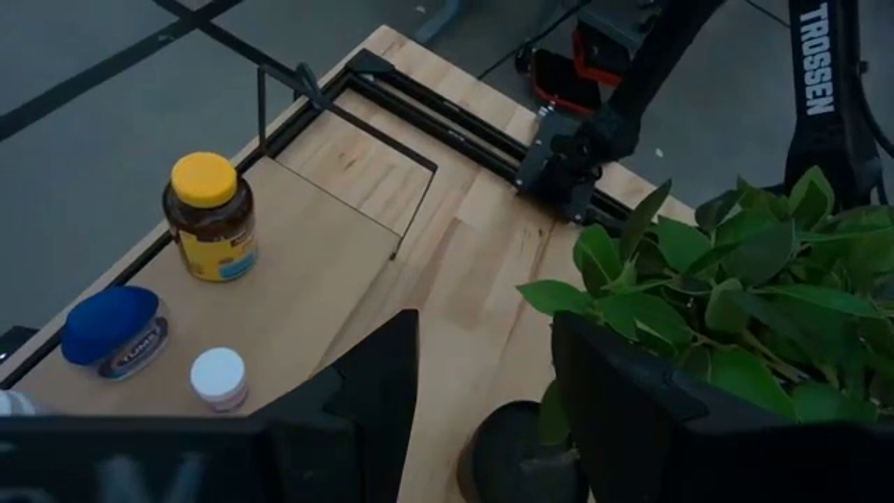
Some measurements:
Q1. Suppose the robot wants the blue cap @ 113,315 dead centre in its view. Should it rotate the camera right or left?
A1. left

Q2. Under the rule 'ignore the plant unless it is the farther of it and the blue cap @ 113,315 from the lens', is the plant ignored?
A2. yes

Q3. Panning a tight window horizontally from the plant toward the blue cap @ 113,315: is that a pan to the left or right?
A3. left

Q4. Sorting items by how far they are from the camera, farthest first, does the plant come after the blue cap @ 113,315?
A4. yes

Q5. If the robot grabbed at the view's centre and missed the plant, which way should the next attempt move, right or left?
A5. right

